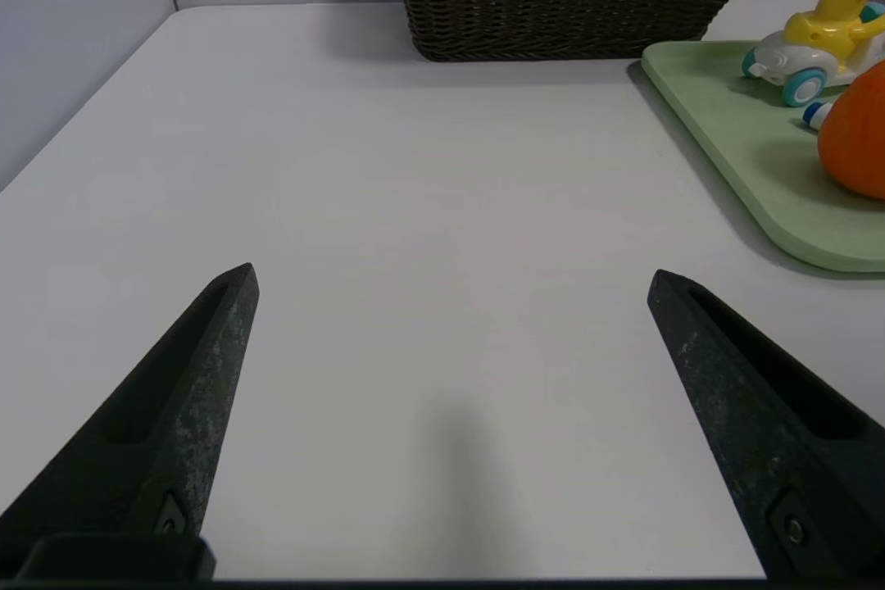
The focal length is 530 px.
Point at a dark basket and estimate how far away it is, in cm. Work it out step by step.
Position in the image: (560, 28)
Edges: (410, 31), (705, 31)
Span in the image = 705 - 410 = 295 px
True span ≈ 23.7 cm
Distance = focal length × true span / span in the image = 530 × 23.7 / 295 = 42.6 cm
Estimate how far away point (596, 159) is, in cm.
31.9
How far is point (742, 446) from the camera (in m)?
0.088
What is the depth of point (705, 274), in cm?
24.6
